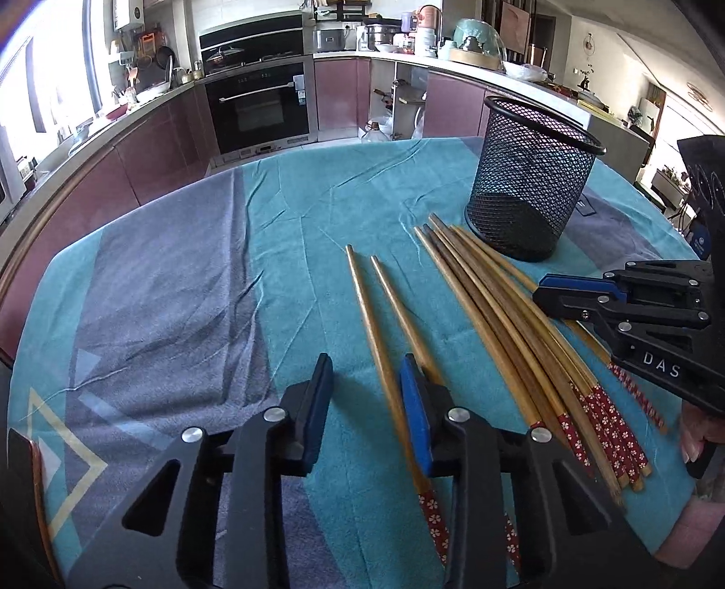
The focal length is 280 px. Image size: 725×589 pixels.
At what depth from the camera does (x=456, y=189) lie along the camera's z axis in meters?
0.229

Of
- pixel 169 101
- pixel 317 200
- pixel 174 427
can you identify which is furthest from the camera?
pixel 169 101

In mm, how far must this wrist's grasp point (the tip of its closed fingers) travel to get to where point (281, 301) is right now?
57

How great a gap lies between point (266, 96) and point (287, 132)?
0.388 meters

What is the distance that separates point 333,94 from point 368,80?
330mm

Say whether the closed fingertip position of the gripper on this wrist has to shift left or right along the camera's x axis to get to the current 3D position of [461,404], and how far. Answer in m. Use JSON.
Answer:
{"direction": "right", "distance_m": 0.044}

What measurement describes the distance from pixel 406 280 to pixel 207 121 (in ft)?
7.674

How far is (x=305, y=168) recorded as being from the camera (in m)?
0.237

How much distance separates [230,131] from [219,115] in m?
0.173

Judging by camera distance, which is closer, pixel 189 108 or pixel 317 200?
pixel 317 200

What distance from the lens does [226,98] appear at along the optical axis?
60.83 inches

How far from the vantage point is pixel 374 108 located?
1749 millimetres

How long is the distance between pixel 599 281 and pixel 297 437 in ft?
0.563

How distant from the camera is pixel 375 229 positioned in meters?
0.188

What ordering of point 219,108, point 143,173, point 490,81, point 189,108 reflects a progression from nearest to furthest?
point 490,81 → point 143,173 → point 189,108 → point 219,108

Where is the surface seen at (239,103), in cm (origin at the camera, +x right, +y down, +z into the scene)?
(-97.4, -146.7, 163.6)

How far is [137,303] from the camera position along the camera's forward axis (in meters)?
0.143

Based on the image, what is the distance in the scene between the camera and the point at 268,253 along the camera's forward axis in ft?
0.564

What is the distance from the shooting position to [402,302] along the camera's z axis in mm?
150

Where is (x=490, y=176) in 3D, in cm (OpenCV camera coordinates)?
(8.4, -7.7, 16.1)

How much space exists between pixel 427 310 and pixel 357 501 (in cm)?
10.1

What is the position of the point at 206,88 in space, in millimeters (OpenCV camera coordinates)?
(-1198, -1538, 1423)

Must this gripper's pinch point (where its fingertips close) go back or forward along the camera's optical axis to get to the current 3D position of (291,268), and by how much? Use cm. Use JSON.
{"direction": "forward", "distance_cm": 3.3}

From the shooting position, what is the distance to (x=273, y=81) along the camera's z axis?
159.8 centimetres

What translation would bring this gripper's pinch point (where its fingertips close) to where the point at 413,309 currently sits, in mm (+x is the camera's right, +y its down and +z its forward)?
(26, -26, 17)

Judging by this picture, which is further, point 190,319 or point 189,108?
point 189,108
